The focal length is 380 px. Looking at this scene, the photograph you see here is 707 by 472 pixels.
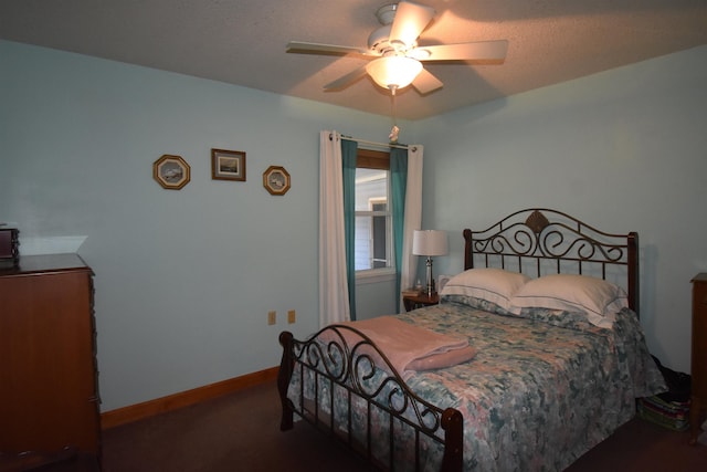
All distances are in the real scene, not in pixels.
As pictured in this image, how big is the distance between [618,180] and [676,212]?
17.2 inches

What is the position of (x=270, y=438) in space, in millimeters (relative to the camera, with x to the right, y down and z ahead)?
(-552, 1338, 2496)

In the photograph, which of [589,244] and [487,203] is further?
[487,203]

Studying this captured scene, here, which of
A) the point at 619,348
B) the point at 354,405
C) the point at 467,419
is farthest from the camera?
the point at 619,348

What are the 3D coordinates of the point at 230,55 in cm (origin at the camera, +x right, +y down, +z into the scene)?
(-85, -124, 260)

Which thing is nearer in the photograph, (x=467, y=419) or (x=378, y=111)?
(x=467, y=419)

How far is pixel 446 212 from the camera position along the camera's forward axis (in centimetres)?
416

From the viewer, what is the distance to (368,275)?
4168mm

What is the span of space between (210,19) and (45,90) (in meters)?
1.27

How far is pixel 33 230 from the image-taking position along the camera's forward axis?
2.41 meters

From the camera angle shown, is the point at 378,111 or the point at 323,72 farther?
the point at 378,111

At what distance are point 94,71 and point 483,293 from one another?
10.8ft

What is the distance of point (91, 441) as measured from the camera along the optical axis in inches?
76.9

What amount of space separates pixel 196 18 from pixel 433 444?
2480mm

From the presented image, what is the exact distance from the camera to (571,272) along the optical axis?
3.16m

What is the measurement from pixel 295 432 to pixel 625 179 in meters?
3.05

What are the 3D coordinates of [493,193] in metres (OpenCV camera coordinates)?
(1.37, -0.41, 3.71)

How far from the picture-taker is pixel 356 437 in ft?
6.64

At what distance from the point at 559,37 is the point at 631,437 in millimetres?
2590

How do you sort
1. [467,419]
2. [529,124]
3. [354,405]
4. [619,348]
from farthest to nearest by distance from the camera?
[529,124], [619,348], [354,405], [467,419]

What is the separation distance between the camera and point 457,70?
2.87m

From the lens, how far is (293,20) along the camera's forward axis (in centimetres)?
212

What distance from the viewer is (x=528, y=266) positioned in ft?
11.3
